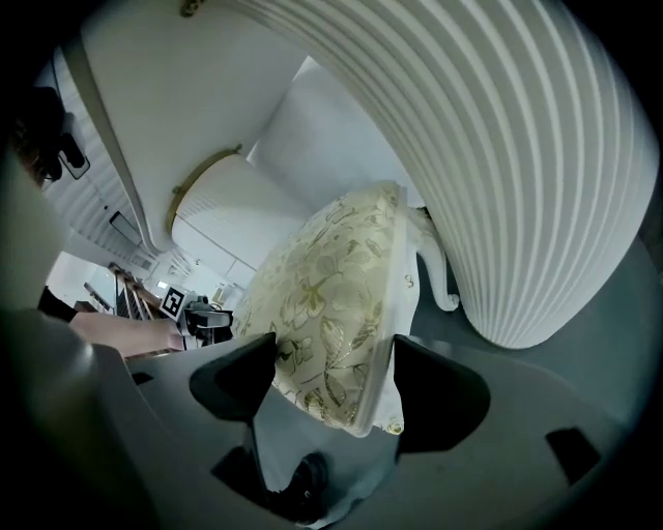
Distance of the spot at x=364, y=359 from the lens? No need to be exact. around 71mm
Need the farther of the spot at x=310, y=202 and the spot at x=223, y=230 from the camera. the spot at x=310, y=202
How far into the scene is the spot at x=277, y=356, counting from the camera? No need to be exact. around 91mm
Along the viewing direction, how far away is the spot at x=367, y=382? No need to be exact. around 66mm
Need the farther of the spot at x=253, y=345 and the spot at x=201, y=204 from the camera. the spot at x=201, y=204
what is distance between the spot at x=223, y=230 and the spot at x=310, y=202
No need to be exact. around 330mm
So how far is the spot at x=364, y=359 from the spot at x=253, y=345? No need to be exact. around 55mm
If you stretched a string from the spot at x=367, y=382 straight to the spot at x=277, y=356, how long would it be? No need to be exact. around 60mm
